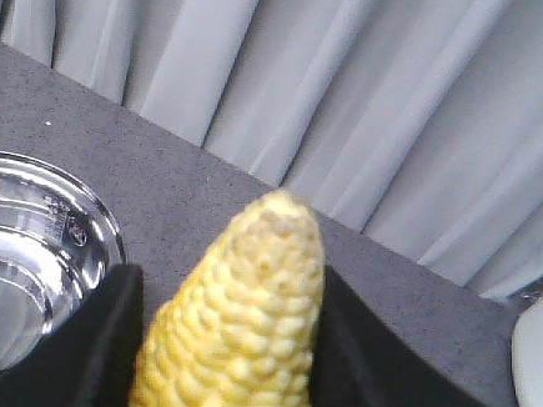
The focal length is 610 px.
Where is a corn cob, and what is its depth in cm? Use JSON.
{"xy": [217, 406], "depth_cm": 9.2}
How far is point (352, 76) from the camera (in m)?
0.76
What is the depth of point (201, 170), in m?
0.84
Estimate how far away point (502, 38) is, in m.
0.65
